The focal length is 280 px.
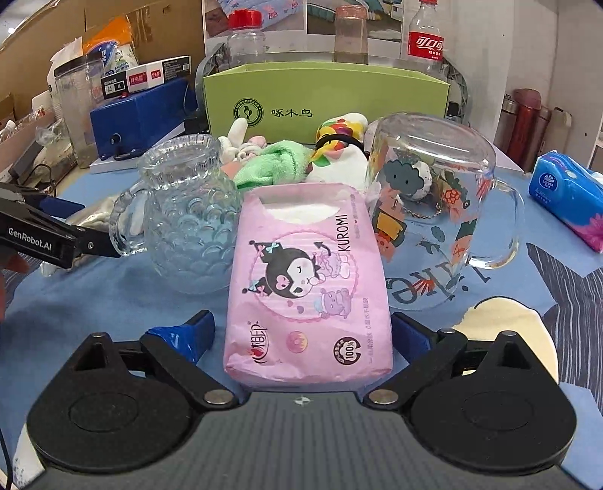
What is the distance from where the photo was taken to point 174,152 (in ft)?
0.503

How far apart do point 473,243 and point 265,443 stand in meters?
0.227

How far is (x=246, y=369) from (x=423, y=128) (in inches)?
5.60

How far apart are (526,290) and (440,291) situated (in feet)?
0.298

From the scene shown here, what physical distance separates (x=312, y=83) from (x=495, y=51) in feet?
1.159

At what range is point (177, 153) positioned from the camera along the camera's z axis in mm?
153

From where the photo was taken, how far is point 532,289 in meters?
0.166

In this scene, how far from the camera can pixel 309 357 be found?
0.104 meters

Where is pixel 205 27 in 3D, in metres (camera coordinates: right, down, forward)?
(-0.195, -0.440, 0.413)

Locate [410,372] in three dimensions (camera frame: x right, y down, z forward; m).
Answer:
(0.029, 0.033, 0.065)

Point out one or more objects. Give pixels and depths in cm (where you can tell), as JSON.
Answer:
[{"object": "pink Kuromi tissue pack", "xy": [307, 286], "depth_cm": 12.1}, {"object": "colorful plush toy", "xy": [339, 150], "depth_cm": 21.7}, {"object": "blue tissue pack", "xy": [568, 196]}, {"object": "green cloth", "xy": [274, 166], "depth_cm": 21.6}, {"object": "open green box", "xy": [323, 98], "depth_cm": 27.6}]

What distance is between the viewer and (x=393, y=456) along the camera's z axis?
0.124 feet

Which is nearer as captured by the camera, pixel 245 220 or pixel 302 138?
pixel 245 220

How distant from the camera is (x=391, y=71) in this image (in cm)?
36.6

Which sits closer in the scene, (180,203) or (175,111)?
(180,203)

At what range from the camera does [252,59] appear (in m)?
0.387

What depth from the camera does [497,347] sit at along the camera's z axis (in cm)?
6.9

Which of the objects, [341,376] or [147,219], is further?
[147,219]
